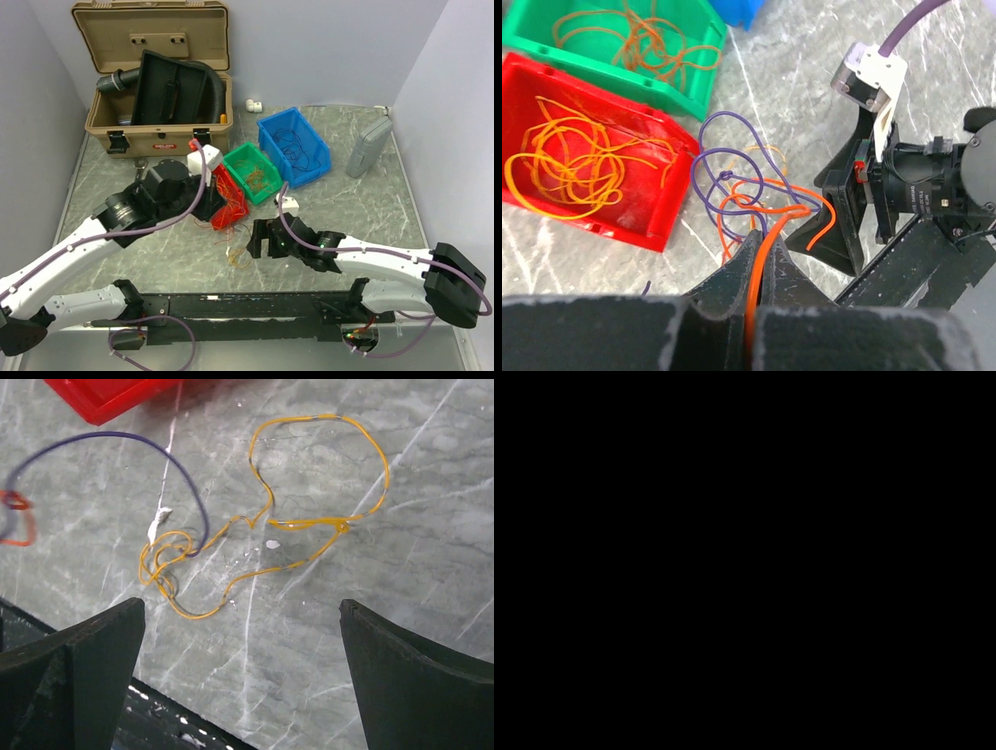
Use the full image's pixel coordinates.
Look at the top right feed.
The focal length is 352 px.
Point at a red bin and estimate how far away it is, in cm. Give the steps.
Position in the image: (585, 220)
Opposite edges: (549, 215), (596, 87)
Apparent size = √((596 − 549)² + (215 − 87)²) = 136 px
Real size ≈ 11.9 cm
Depth = focal length × real size / apparent size = 352 × 11.9 / 136 = 30.8 cm
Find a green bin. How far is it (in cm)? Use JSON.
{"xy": [625, 81], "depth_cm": 31.8}
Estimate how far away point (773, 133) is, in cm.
43.4
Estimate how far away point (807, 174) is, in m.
0.438
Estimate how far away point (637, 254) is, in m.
0.369
